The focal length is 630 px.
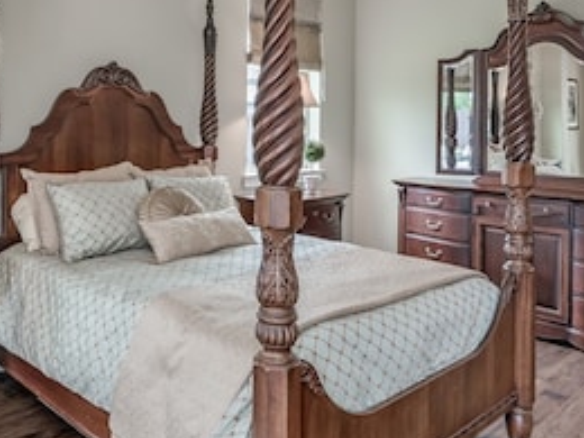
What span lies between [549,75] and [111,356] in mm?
3660

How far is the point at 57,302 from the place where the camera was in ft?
8.81

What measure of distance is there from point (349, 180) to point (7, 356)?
3446 millimetres

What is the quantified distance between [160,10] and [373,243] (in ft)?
9.20

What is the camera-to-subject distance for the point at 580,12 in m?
4.56

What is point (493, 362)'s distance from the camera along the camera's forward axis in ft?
9.62

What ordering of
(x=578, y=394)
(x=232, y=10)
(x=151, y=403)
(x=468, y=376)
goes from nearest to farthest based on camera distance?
1. (x=151, y=403)
2. (x=468, y=376)
3. (x=578, y=394)
4. (x=232, y=10)

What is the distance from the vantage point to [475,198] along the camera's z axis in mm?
4620

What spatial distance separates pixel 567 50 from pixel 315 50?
1.85 meters

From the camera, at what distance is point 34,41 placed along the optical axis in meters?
3.37

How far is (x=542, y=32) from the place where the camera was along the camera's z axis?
462 centimetres

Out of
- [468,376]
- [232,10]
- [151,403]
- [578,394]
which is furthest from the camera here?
[232,10]

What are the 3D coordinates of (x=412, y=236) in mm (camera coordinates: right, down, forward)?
(859, 102, 4973)

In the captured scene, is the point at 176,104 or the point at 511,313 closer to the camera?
the point at 511,313

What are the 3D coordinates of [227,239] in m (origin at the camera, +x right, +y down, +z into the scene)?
(-0.34, 0.09, 3.24)

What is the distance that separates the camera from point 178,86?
4.22 m

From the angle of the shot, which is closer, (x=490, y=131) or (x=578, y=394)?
(x=578, y=394)

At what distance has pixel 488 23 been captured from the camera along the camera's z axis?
4.92 meters

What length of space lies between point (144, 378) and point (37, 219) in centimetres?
128

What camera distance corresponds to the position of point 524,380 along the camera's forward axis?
309cm

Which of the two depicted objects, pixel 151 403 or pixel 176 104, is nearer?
pixel 151 403

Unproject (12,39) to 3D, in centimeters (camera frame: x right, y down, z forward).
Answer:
(-157, -101, 327)

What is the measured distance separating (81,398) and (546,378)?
8.50ft
